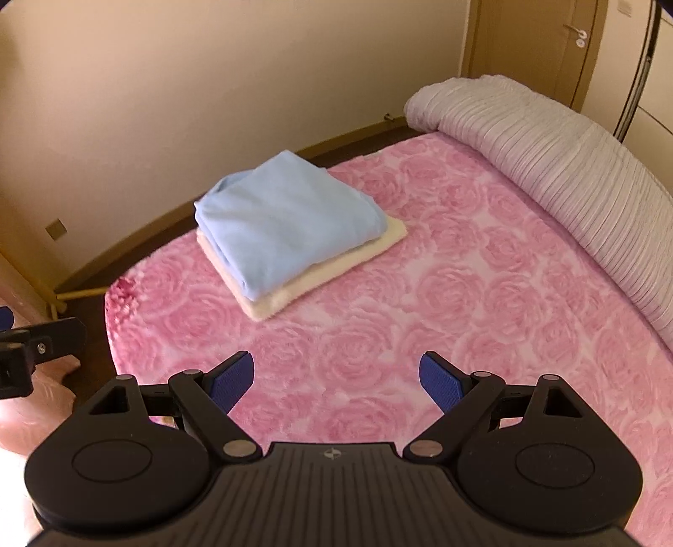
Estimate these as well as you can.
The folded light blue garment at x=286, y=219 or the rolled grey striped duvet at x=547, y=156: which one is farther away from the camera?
rolled grey striped duvet

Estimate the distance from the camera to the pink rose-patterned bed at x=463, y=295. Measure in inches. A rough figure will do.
20

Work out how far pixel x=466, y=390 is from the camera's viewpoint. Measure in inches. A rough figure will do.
4

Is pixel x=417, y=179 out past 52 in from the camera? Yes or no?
no

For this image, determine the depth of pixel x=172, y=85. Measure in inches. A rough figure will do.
35

